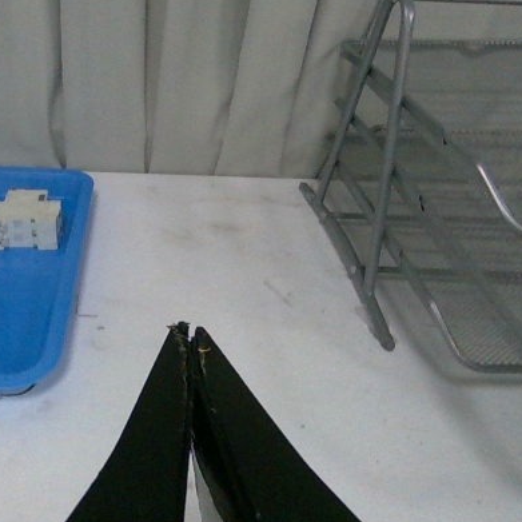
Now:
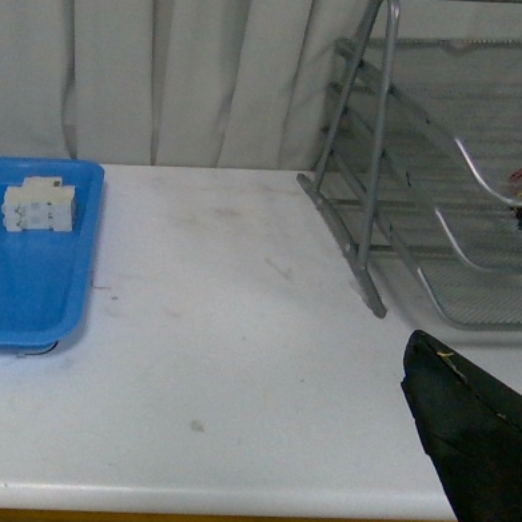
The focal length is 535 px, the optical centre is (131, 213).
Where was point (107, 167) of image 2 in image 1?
[97, 176]
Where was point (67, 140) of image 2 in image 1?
[55, 147]
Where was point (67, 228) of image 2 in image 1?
[52, 247]
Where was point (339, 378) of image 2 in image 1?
[343, 423]
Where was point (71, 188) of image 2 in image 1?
[57, 203]
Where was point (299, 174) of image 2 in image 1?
[302, 183]
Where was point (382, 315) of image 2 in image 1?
[390, 348]
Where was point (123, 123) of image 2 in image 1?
[114, 130]
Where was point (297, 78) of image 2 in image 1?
[300, 82]
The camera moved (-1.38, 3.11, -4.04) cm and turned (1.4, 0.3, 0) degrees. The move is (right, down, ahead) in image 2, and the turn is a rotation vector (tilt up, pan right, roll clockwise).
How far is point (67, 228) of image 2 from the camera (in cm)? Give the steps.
Same point in image 1: (52, 247)
Lens distortion: small
Without the rotation = (52, 247) rotated by (-1.4, -0.3, 0) degrees = (49, 260)
Shift in y = 260 − 228 = 32 px
Pixels from centre = 260 − 213 = 47 px
Depth = (focal length × move down − pixels from centre × move ahead) ÷ shift = (535 × 3.11 − 47 × (-4.04)) ÷ 32 = (1663.85 − (-189.88)) ÷ 32 = 1853.73 ÷ 32 = 57.9 cm
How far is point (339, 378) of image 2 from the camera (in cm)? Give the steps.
Same point in image 1: (343, 423)
Lens distortion: small
Without the rotation = (343, 423) rotated by (-1.4, -0.3, 0) degrees = (342, 438)
Shift in y = 438 − 378 = 60 px
Pixels from centre = 438 − 213 = 225 px
Depth = (focal length × move down − pixels from centre × move ahead) ÷ shift = (535 × 3.11 − 225 × (-4.04)) ÷ 60 = (1663.85 − (-909)) ÷ 60 = 2572.85 ÷ 60 = 42.9 cm
